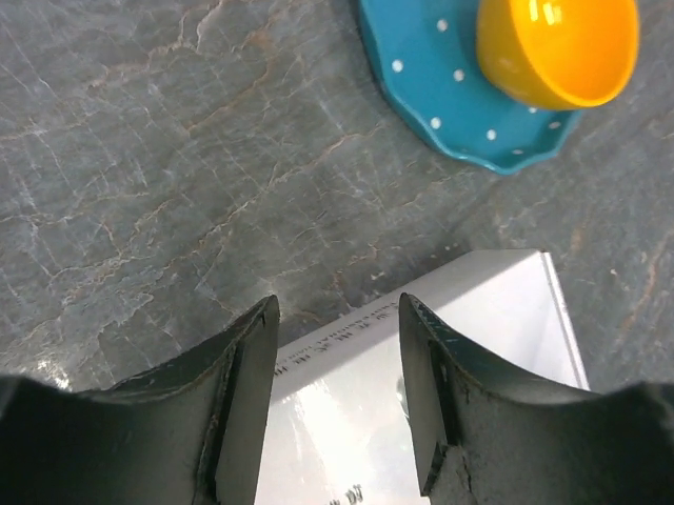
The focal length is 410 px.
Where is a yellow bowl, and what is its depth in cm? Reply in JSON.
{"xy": [560, 55], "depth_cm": 27.6}
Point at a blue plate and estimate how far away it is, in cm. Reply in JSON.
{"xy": [419, 41], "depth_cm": 26.3}
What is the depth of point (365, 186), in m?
0.256
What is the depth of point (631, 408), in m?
0.035
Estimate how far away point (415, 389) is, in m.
0.114
